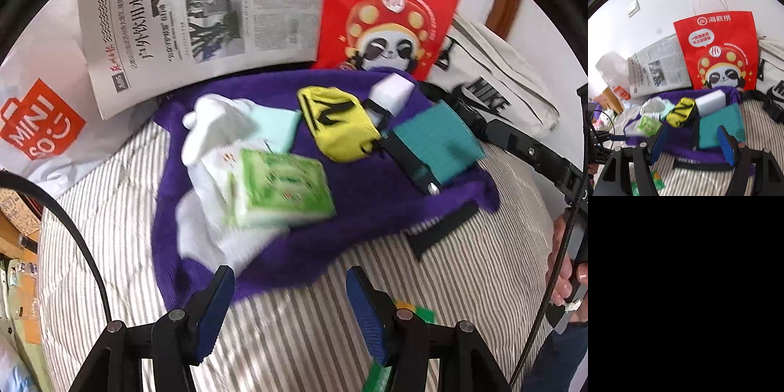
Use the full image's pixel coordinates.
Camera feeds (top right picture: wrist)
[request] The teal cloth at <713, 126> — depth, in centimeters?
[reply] 18.9 cm
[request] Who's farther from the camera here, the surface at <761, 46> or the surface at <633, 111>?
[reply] the surface at <633, 111>
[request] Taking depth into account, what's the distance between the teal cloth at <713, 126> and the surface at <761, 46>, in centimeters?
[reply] 25.3 cm
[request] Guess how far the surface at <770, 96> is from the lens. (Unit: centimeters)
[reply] 18.0 cm
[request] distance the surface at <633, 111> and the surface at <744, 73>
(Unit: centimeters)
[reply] 50.7 cm
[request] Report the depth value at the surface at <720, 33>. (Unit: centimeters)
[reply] 19.1 cm
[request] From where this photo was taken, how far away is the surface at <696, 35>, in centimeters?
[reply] 21.7 cm
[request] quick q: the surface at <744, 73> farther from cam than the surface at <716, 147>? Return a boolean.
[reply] true
